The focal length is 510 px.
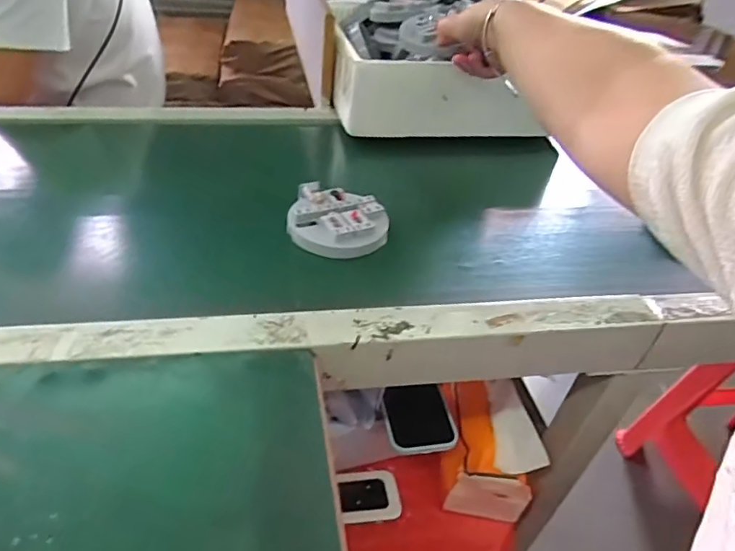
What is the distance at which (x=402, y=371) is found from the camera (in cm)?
44.4

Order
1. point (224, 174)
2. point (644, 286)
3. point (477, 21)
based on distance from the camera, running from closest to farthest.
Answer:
1. point (644, 286)
2. point (477, 21)
3. point (224, 174)

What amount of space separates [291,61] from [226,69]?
12.89 inches

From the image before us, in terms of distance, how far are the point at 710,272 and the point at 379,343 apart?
0.222 metres

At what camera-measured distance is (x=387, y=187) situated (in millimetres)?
771

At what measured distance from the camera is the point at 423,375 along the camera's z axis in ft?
1.490

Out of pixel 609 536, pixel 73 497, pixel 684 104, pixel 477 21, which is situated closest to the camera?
pixel 73 497

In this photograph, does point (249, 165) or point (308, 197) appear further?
point (249, 165)

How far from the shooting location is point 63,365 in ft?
1.173

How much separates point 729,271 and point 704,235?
24mm

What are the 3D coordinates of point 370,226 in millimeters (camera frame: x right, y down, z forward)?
(2, -49, 516)

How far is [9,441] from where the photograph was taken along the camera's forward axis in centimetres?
30.5

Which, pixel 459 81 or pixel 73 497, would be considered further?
pixel 459 81

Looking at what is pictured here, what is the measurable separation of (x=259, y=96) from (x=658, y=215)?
2.031m

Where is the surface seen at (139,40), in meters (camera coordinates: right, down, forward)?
(-0.396, -0.410, 0.855)

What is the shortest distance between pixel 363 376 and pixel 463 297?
120mm

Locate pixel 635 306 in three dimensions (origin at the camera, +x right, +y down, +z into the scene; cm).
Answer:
(24.2, 2.8, 49.0)

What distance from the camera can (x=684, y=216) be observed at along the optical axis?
319mm

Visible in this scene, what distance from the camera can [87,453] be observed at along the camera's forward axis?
12.25 inches

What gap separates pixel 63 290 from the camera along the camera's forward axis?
126.5cm

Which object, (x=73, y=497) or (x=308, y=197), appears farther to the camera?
(x=308, y=197)

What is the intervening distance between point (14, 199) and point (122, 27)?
1.691 feet

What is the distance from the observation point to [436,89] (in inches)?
26.19
